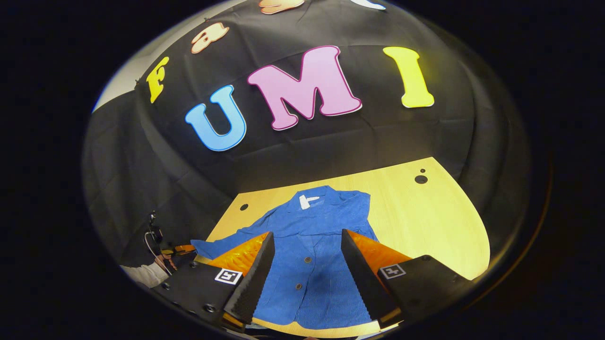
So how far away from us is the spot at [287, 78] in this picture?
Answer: 429 mm
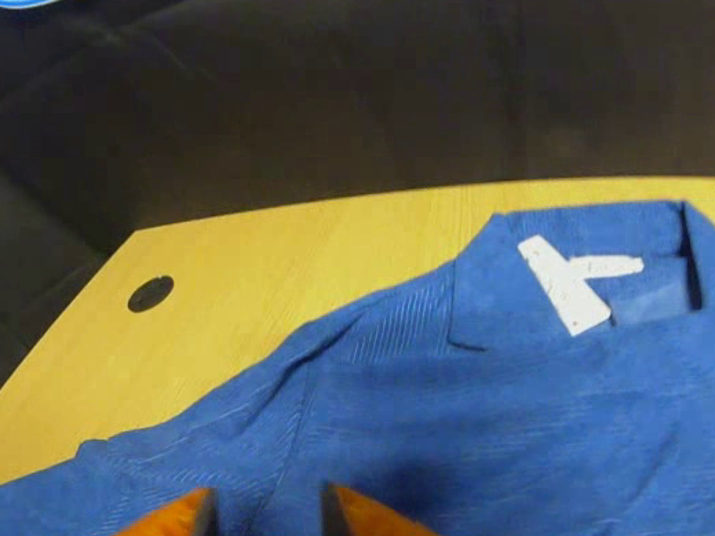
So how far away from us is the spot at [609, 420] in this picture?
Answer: 182 mm
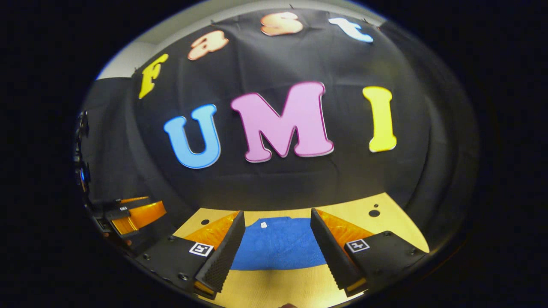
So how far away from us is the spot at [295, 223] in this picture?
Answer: 526 mm
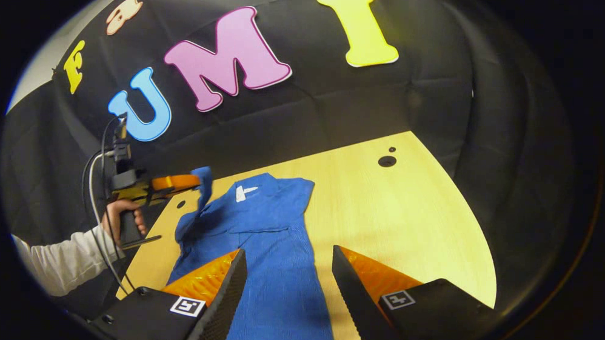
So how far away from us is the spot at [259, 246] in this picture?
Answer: 420 mm
